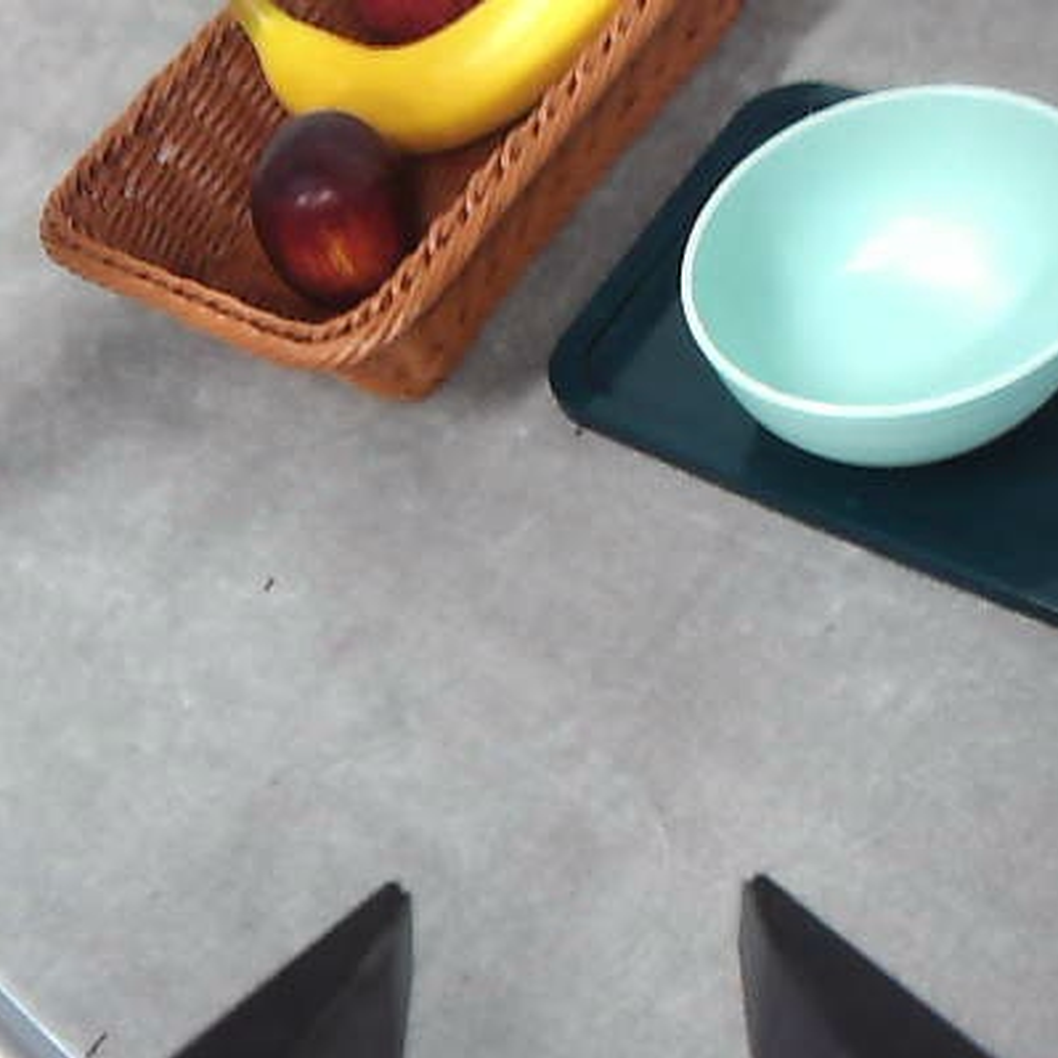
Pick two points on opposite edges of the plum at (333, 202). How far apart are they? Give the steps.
Physical size ≈ 6.2 cm
Endpoints: (279, 275), (382, 137)
Size in pixels = sqrt((382 - 279)^2 + (275 - 137)^2) = 172 px
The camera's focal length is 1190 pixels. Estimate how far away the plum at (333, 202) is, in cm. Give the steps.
Distance from the camera = focal length * physical size / size in pixels = 1190 * 6.2 / 172 = 42.9 cm
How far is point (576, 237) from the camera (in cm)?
46.2
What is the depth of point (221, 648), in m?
0.417
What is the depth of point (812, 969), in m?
0.100
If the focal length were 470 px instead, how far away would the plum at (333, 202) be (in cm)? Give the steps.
Distance from the camera = focal length * physical size / size in pixels = 470 * 6.2 / 172 = 16.9 cm
